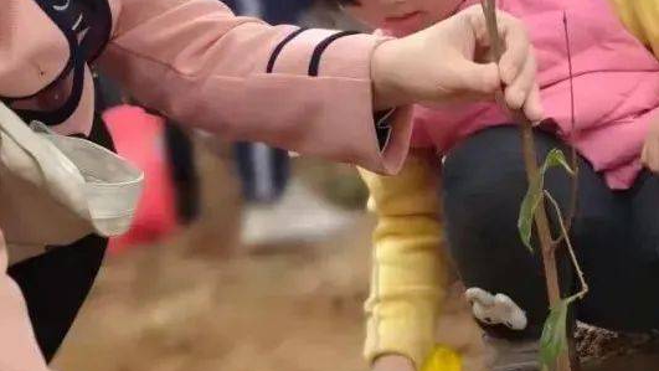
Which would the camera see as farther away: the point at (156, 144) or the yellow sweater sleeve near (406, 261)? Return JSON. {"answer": "point at (156, 144)"}
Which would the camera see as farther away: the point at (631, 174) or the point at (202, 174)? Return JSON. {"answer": "point at (202, 174)"}
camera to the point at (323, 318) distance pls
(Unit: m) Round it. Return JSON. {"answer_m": 1.6}
